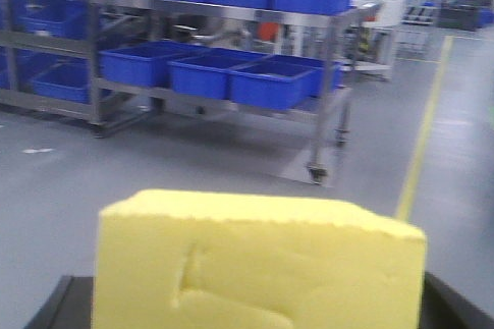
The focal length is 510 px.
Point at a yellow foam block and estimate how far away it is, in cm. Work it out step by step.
Pixel: (253, 314)
Endpoints: (94, 309), (415, 326)
Size in pixels = √((415 - 94)² + (326 - 309)²) = 321 px
Physical size ≈ 5.4 cm
Distance = focal length × physical size / size in pixels = 510 × 5.4 / 321 = 8.6 cm
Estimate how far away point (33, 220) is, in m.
2.15
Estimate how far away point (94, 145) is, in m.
2.97
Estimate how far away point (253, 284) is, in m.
0.08
